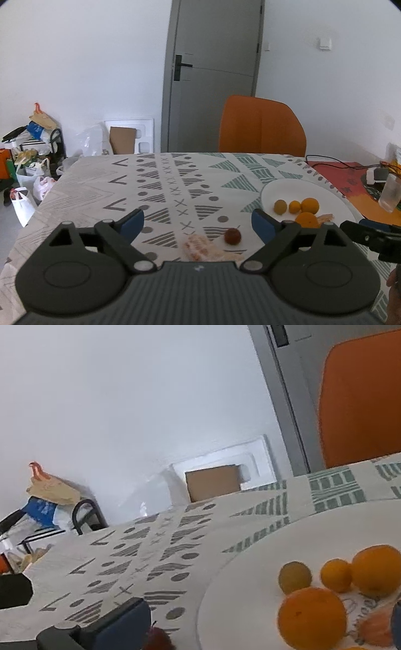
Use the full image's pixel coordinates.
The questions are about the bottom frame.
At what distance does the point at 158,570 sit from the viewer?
1.359 ft

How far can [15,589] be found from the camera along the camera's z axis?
0.721ft

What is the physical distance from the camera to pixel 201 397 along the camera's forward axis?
5.832 feet

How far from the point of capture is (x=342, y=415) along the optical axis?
69.4 cm

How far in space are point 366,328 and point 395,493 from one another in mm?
1365

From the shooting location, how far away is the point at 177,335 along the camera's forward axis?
1.705 metres

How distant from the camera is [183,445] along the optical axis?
6.153 feet

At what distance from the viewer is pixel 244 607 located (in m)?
0.280

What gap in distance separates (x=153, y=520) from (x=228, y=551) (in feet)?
0.694

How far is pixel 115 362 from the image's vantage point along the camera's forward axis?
1.816 metres

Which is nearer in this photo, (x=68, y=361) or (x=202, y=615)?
(x=202, y=615)

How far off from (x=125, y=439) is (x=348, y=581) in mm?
1756

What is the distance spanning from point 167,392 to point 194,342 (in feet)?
0.834

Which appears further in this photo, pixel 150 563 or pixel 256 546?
pixel 150 563

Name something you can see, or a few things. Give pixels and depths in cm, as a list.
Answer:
- greenish-brown fruit (294,577): 29.1 cm
- largest (311,620): 22.2 cm

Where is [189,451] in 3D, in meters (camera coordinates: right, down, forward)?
(-0.049, -0.165, 1.879)

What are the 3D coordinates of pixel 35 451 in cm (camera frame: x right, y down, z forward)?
(-90.4, -19.6, 208.9)

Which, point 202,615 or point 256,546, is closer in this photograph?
point 202,615
